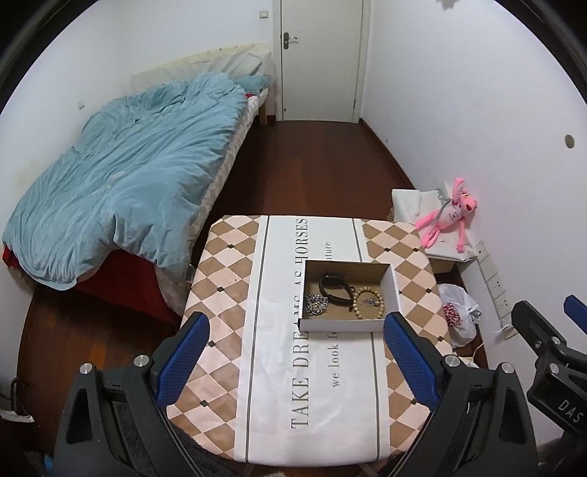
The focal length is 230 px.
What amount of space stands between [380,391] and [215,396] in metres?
0.295

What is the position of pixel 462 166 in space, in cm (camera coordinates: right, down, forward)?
(80.0, -39.6, 80.1)

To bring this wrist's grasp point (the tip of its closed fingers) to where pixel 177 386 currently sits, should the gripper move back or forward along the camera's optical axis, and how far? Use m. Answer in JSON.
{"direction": "back", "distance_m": 0.061}

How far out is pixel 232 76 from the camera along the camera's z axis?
1.603 m

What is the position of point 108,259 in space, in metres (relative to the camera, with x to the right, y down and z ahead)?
(-0.535, 0.028, 0.478)

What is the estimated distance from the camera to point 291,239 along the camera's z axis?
546mm

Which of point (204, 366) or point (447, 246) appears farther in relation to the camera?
point (447, 246)

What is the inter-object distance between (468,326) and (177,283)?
3.353 feet

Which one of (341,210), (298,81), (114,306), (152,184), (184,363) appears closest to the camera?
(184,363)

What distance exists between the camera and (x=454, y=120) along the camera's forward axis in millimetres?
772

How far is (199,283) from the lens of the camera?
0.463 metres

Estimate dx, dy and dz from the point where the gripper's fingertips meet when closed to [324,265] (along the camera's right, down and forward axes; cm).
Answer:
(5.7, -0.4, 29.9)

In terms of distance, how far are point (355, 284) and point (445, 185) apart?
2.916 ft

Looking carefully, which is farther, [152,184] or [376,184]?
[376,184]

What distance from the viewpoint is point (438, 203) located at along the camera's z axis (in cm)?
97.6

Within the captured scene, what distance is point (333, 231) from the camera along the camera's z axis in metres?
0.565

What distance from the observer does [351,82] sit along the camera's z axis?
182.0cm

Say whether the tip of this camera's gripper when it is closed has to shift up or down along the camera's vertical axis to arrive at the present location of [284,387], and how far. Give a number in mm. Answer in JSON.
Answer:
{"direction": "down", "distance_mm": 203}

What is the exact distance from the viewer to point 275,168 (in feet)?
5.124

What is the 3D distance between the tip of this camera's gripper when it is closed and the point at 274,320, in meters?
0.307

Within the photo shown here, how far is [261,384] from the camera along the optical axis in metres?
0.339

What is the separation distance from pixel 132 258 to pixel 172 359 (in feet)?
1.782

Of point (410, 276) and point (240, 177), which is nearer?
point (410, 276)

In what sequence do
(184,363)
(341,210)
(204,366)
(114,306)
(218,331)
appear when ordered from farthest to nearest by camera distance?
(341,210) > (114,306) > (218,331) > (204,366) > (184,363)

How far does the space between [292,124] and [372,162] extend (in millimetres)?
1043

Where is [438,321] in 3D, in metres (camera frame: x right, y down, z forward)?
(0.315, 0.157, 0.402)

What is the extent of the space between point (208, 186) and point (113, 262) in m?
0.390
